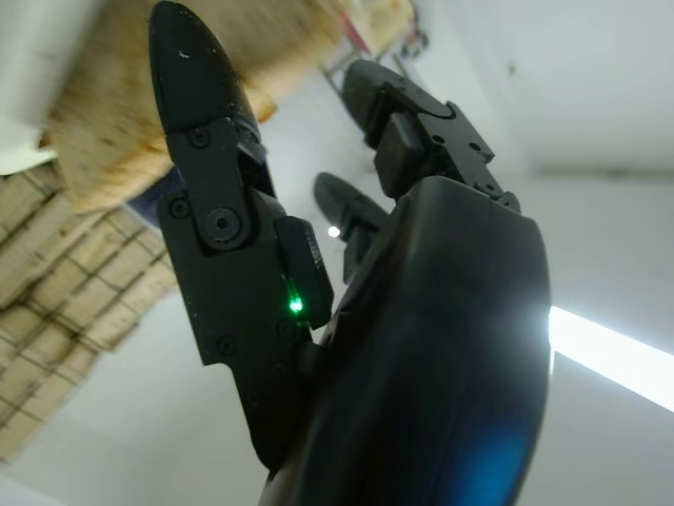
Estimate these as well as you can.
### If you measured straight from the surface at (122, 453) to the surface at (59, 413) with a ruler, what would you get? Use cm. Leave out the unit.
70.1

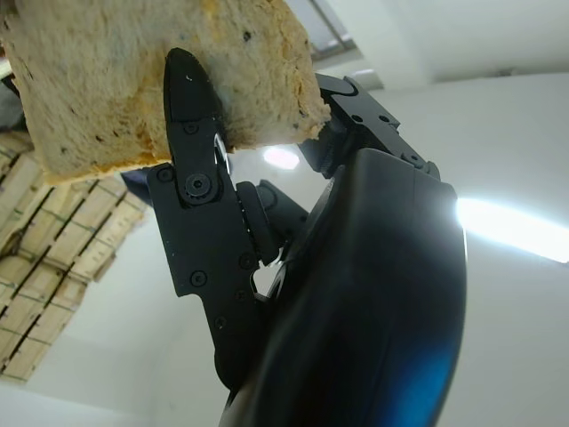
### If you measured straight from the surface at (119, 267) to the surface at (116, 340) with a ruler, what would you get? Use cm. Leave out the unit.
88.0

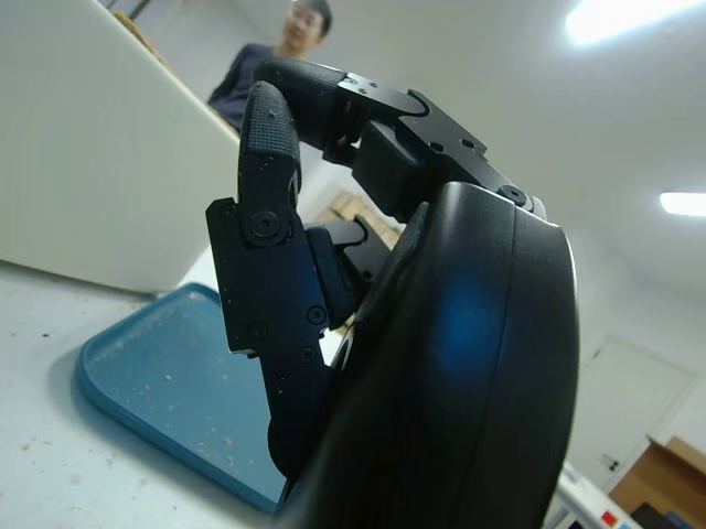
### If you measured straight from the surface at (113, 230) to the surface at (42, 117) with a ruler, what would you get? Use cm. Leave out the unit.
9.3

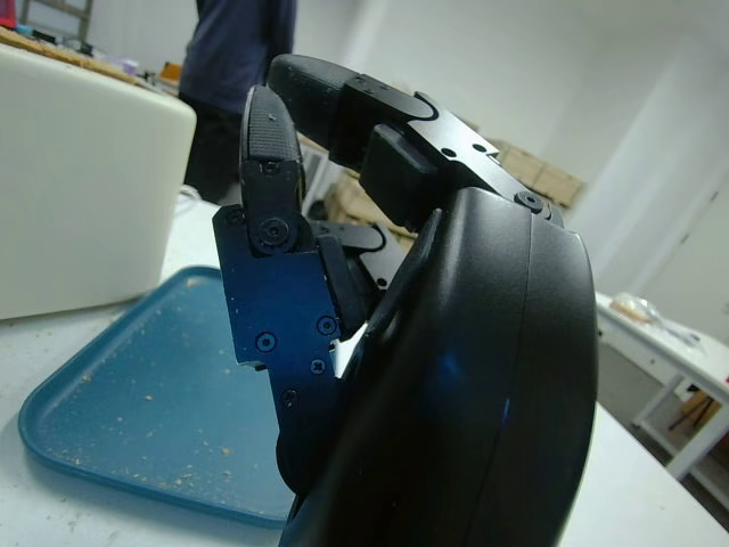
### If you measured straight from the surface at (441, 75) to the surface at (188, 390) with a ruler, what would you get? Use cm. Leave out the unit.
351.4

